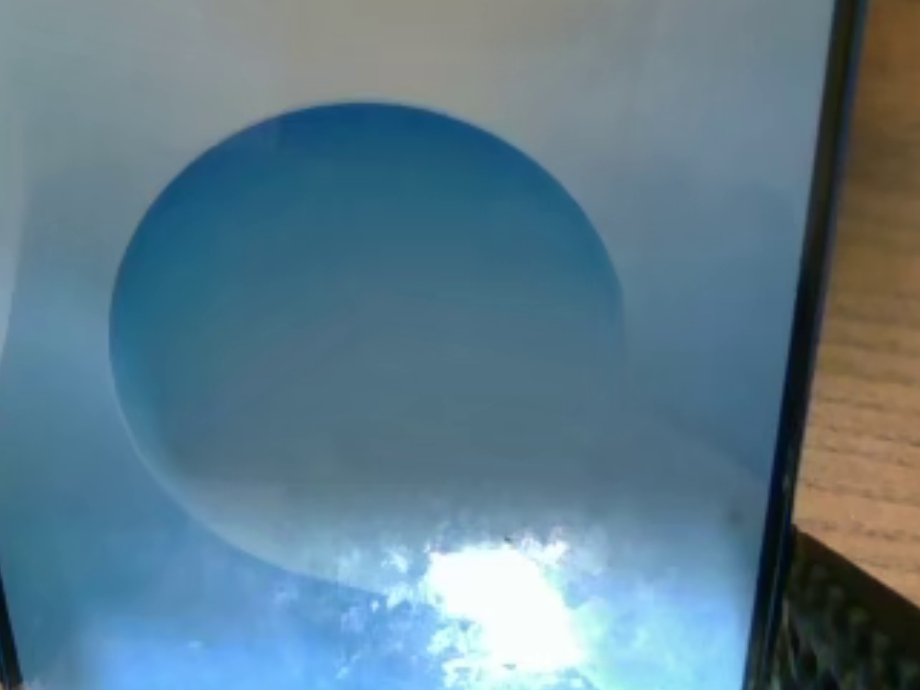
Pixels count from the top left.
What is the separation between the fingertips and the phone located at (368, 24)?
Around 5.7 centimetres.
